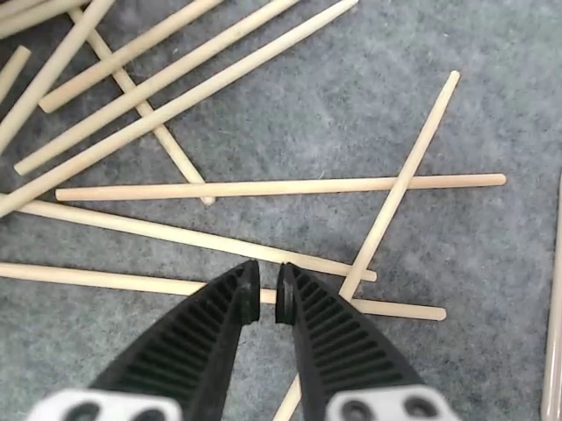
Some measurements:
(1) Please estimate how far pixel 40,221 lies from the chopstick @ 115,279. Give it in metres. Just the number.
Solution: 0.037
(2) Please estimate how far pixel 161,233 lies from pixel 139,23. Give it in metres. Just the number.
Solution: 0.089
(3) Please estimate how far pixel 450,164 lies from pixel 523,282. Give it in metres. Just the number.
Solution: 0.067
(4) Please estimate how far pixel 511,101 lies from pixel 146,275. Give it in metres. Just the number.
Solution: 0.189
